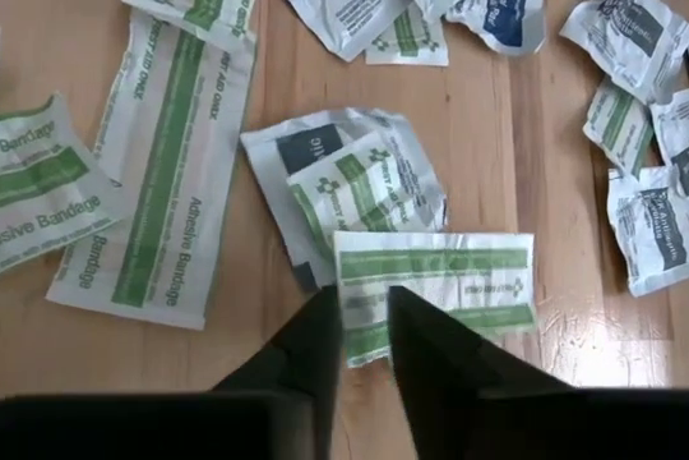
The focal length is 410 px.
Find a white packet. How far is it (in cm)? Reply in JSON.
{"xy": [135, 274], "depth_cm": 10.0}
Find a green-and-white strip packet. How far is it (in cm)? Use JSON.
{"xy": [17, 196], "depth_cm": 9.1}
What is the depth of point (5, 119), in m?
0.093
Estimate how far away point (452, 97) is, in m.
0.148
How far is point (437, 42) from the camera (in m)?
0.148
